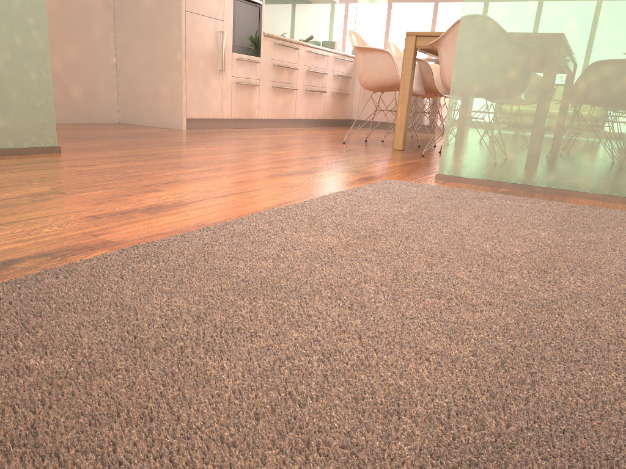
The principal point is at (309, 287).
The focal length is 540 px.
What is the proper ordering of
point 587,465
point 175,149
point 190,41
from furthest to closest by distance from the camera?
1. point 190,41
2. point 175,149
3. point 587,465

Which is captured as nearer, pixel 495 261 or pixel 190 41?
pixel 495 261

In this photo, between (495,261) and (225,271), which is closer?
(225,271)

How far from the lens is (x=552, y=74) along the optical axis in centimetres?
220

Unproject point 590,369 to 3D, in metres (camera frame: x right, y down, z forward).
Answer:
(0.35, 0.10, 0.67)

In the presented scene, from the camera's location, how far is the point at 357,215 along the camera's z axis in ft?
4.88

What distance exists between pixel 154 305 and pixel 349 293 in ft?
1.00

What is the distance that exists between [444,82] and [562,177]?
5.21 ft

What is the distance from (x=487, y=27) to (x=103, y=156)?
1780 millimetres

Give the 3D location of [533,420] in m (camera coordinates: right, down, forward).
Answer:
(0.23, 0.14, 0.56)

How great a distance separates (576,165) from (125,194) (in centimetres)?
179

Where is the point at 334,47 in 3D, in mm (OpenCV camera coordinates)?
(351, -3338, 7511)

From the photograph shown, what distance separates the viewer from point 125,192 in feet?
5.53

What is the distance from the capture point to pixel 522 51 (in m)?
2.23

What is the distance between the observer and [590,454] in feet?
1.62

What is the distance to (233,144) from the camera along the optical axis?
3.55 meters

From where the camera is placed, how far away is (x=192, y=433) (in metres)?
0.49

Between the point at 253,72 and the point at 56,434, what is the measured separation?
205 inches

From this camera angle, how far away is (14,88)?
2278 millimetres

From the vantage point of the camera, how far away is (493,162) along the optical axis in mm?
2392

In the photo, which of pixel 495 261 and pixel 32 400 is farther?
pixel 495 261

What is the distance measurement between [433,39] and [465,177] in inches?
69.3

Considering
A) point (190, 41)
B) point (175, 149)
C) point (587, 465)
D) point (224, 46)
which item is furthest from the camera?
point (224, 46)
